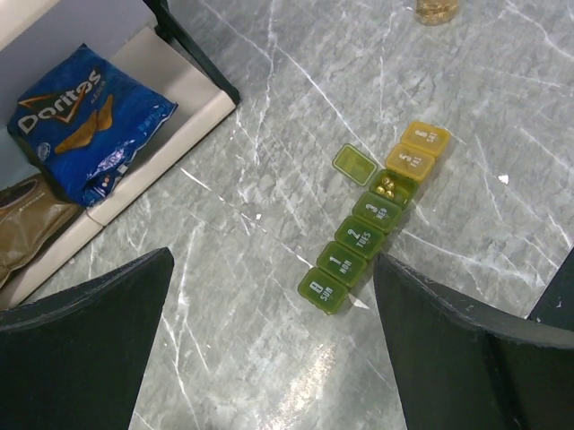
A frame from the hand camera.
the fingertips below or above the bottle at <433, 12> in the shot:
below
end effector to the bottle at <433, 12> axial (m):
0.386
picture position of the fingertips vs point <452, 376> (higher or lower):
higher
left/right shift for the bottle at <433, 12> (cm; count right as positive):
18.2
